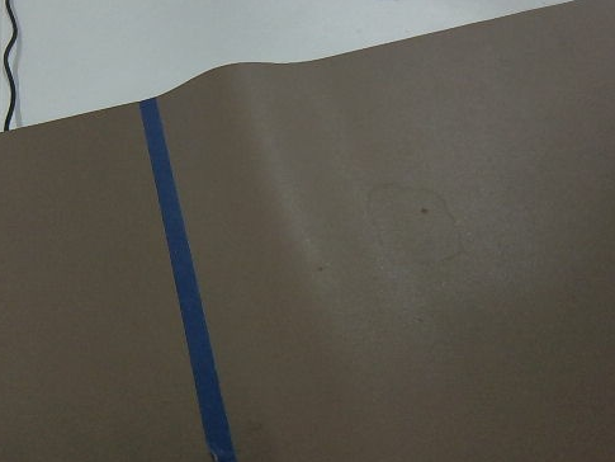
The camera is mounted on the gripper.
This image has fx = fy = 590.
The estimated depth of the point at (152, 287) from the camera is 0.274 m.
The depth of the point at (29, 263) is 0.281 m.
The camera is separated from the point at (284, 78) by 0.339 m.
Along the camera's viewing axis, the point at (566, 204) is 0.296 m out.
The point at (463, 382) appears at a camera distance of 0.251 m.
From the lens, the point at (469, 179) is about 0.304 m away.
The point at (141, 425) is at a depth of 0.242 m.
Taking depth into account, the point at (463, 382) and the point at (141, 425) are 0.135 m apart.
